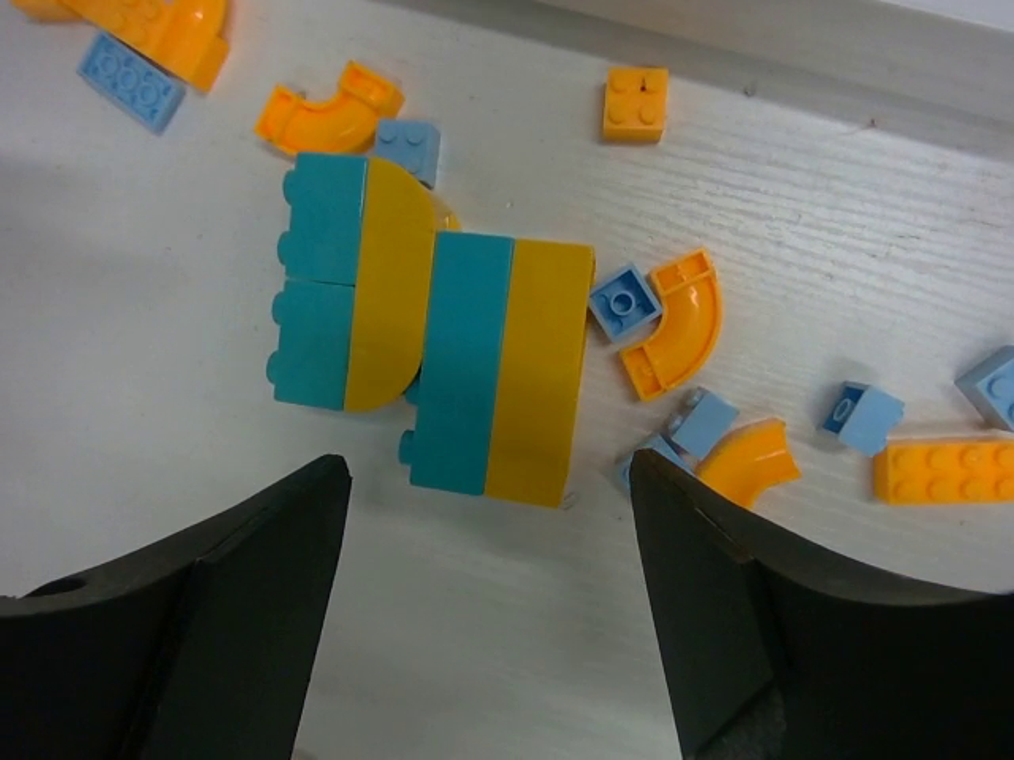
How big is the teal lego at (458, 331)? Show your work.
True size: about 6.3 cm
Endpoints: (439, 489), (471, 234)
Size in pixels = sqrt((471 - 439)^2 + (489 - 234)^2) = 257 px
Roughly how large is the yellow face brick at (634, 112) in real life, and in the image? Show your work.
True size: about 1.8 cm
Endpoints: (633, 139), (636, 68)
Size in pixels = sqrt((636 - 633)^2 + (139 - 68)^2) = 71 px
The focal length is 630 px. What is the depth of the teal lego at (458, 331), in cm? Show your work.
Depth = focal length * true size / size in pixels = 630 * 6.3 / 257 = 15.4 cm
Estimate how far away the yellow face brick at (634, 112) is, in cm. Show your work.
Depth = focal length * true size / size in pixels = 630 * 1.8 / 71 = 16.0 cm
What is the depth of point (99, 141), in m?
0.195
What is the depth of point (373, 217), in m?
0.153
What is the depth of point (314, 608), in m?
0.123
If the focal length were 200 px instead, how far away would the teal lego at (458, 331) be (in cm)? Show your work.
Depth = focal length * true size / size in pixels = 200 * 6.3 / 257 = 4.9 cm
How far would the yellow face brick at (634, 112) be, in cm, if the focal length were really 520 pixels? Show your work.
Depth = focal length * true size / size in pixels = 520 * 1.8 / 71 = 13.2 cm
